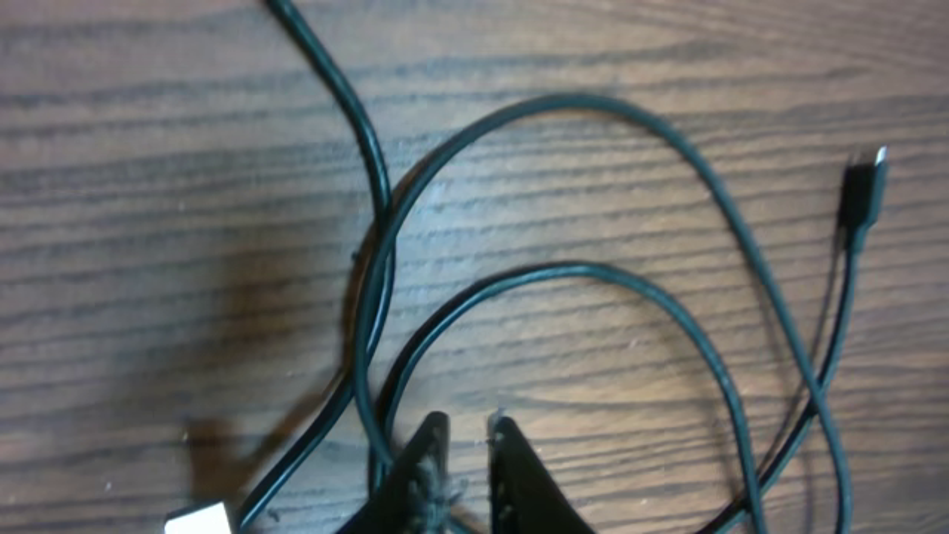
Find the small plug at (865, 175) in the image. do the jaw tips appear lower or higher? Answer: lower
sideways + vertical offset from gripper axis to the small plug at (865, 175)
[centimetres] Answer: 15.0 centimetres to the right / 2.4 centimetres up
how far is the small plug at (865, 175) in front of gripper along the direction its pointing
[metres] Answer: around 0.109 metres
